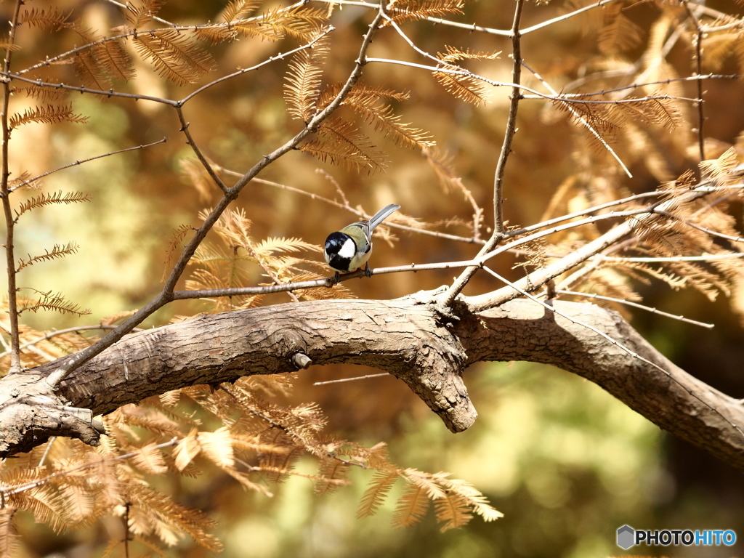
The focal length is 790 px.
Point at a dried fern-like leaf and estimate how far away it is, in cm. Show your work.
Position in the image: (283, 23)
Opposite edges: (231, 28), (328, 18)
Size in pixels = √((328 − 231)² + (28 − 18)²) = 98 px
Actual size ≈ 9.0 cm
Depth = focal length × actual size / size in pixels = 790 × 9.0 / 98 = 72.6 cm
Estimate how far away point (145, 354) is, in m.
0.78
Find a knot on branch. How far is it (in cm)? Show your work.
Position in the image: (440, 378)
Opposite edges: (426, 335), (461, 431)
Size in pixels = √((461 − 426)² + (431 − 335)²) = 102 px
Actual size ≈ 11.3 cm
Depth = focal length × actual size / size in pixels = 790 × 11.3 / 102 = 87.5 cm
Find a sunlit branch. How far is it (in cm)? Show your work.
Position in the image: (213, 220)
Opposite edges: (58, 383), (382, 11)
Size in pixels = √((382 − 58)² + (383 − 11)²) = 493 px
Actual size ≈ 47.2 cm
Depth = focal length × actual size / size in pixels = 790 × 47.2 / 493 = 75.6 cm
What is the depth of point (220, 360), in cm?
78.8
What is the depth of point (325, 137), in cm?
75.2
